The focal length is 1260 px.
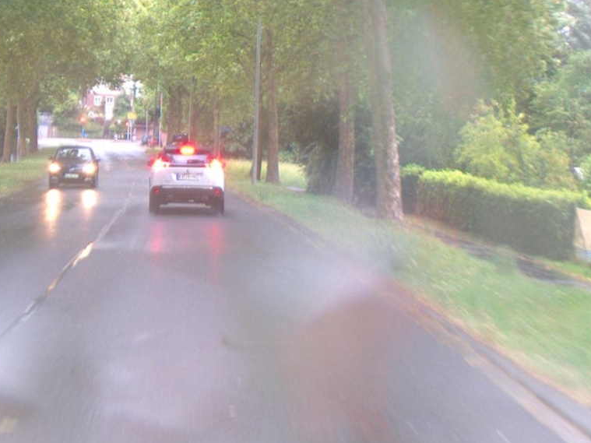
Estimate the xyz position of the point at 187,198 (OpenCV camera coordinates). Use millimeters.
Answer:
(-2499, -493, 28850)

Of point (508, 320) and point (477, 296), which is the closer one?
point (508, 320)

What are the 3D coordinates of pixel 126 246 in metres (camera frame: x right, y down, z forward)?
(-2.47, 0.34, 18.35)

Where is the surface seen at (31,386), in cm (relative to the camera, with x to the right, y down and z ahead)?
(-164, 98, 784)

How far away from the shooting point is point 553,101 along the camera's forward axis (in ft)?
221

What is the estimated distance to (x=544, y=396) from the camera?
808cm

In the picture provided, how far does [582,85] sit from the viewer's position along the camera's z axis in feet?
220

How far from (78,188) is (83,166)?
0.80 metres

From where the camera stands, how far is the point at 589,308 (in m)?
11.1

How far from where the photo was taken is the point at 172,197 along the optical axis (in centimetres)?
2893

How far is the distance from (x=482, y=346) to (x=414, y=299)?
302 cm

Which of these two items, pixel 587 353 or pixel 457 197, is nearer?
pixel 587 353

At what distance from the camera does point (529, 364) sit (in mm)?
8892

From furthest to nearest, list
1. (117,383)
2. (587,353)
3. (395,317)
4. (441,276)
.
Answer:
1. (441,276)
2. (395,317)
3. (587,353)
4. (117,383)

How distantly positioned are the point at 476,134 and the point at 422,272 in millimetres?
38763

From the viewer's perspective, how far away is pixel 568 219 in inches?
1388

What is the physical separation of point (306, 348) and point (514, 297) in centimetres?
304

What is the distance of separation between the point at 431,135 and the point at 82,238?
1754 inches

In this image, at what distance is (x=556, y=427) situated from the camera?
23.8 feet

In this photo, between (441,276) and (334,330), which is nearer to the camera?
(334,330)

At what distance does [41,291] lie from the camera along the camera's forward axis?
12.7 meters

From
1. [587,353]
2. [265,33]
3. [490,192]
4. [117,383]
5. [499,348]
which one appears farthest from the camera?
[265,33]

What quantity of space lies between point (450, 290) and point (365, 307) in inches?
41.9
